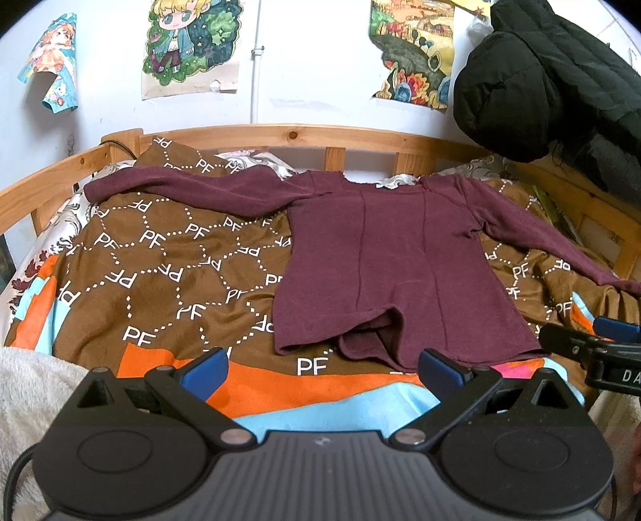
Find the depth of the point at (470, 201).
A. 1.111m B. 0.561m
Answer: B. 0.561m
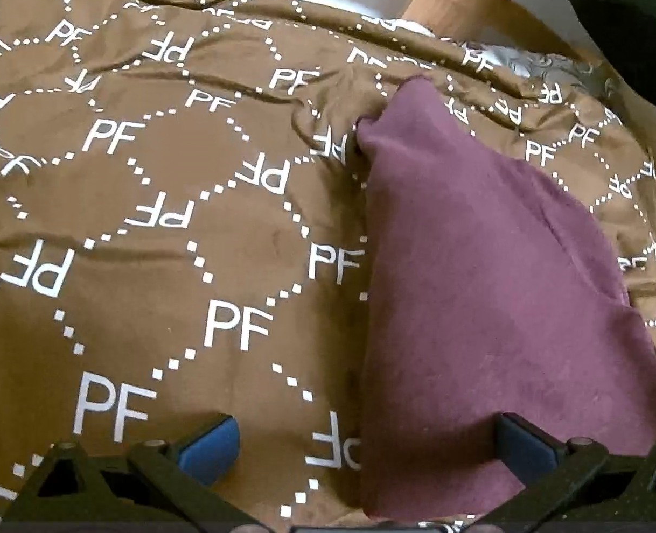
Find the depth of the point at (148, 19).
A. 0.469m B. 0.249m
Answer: B. 0.249m
